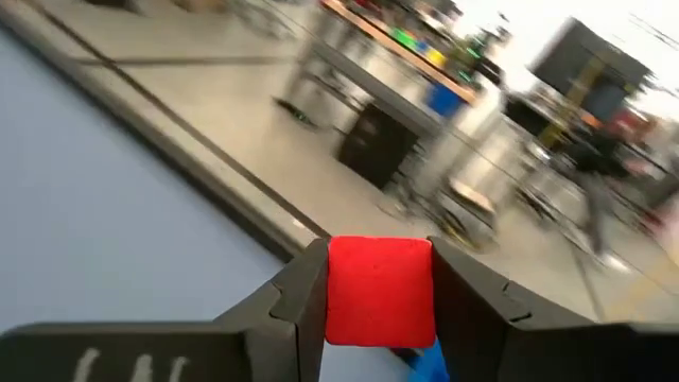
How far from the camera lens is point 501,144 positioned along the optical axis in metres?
3.257

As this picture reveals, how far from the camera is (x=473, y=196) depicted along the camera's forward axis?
2.713 meters

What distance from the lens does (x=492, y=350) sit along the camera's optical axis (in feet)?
0.208

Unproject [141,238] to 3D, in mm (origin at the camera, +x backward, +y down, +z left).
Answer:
(-283, 39, 166)

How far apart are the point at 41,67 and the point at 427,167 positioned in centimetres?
282.1

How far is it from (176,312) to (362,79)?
219.5 centimetres

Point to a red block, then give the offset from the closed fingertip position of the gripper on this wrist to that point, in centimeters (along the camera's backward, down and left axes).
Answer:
[381,289], offset (1.7, 0.8, 0.0)

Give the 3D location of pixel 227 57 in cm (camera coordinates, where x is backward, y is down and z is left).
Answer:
(-287.0, -113.0, 95.3)

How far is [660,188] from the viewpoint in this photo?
4357mm

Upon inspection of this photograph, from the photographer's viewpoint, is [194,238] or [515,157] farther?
[515,157]

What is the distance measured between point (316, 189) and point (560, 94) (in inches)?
62.02

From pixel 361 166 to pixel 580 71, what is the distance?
1416 millimetres

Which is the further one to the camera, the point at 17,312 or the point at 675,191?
the point at 675,191

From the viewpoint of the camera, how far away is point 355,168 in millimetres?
2464

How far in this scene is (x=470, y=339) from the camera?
7.1cm

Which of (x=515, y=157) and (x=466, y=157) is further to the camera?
(x=515, y=157)

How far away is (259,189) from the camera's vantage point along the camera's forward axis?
1.804m

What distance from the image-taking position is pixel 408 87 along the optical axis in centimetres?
288.3
